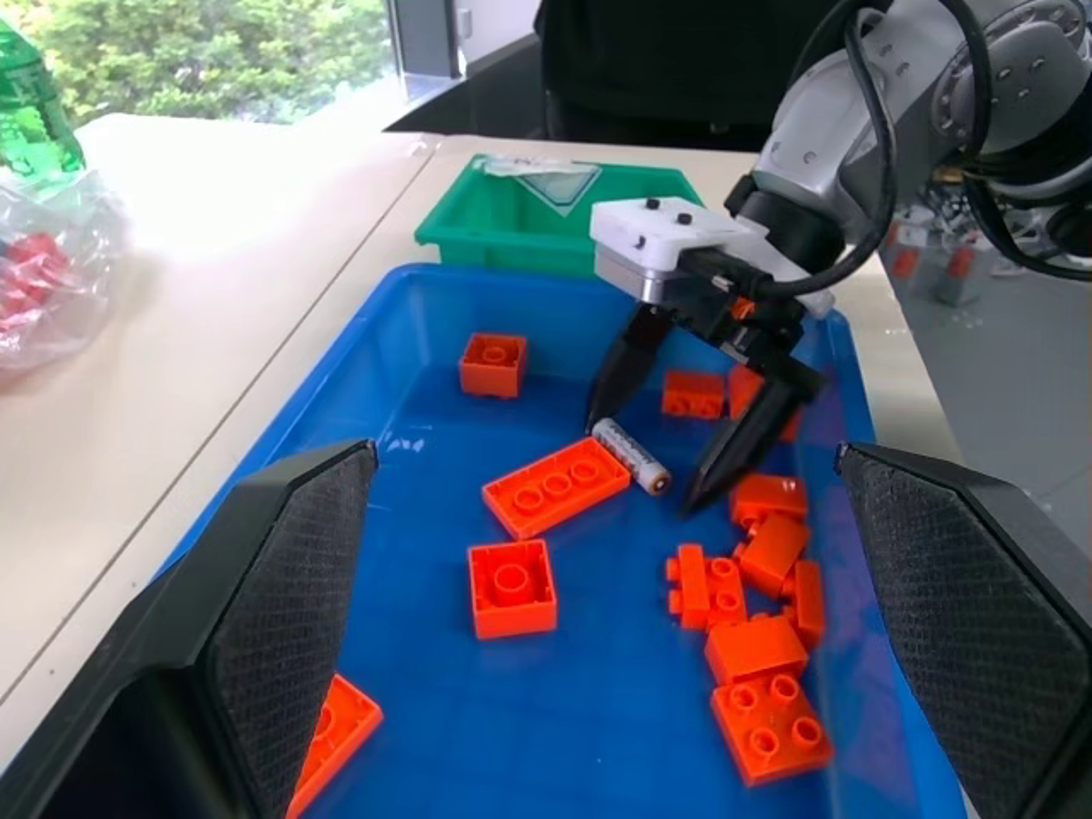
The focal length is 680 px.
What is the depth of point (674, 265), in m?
0.240
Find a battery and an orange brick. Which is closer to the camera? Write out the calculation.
Battery: at (650, 473), depth ≈ 30.2 cm
Orange brick: at (760, 647), depth ≈ 23.9 cm
Comparison: 23.9 < 30.2
Closer to the camera: orange brick
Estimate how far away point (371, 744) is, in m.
0.227
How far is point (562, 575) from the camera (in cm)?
27.7
